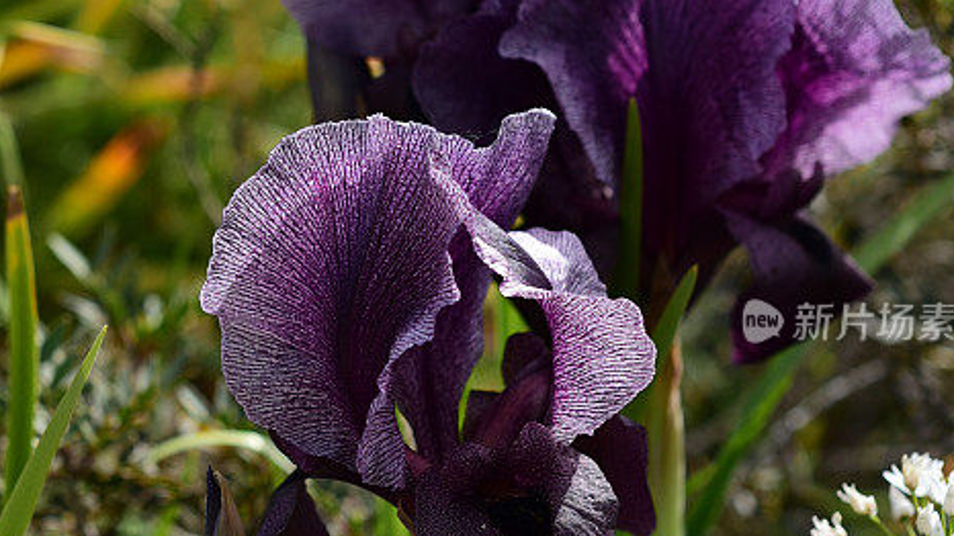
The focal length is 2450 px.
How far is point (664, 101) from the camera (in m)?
0.418
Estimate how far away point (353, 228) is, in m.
0.357
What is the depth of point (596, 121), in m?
0.411
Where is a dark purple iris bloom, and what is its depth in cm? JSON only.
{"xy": [406, 356], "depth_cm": 36.6}
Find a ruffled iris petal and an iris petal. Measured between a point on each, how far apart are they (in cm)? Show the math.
Ruffled iris petal: at (668, 41), depth: about 41.4 cm
Iris petal: at (357, 279), depth: about 36.0 cm
Difference in the image plane: about 6.4 cm
Depth difference = 41.4 - 36.0 = 5.4 cm
Straight-line distance = sqrt(difference in the image plane^2 + depth difference^2) = sqrt(6.4^2 + 5.4^2) = 8.4 cm
